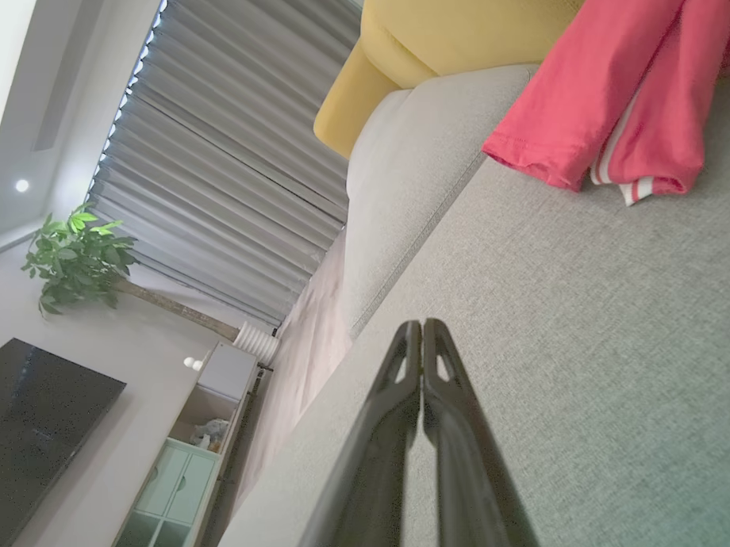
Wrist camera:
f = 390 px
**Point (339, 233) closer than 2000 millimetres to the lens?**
no

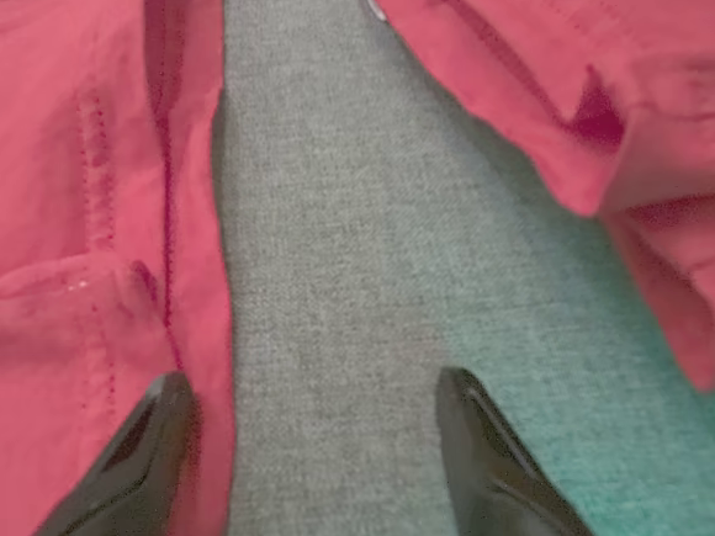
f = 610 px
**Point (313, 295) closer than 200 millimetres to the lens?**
yes

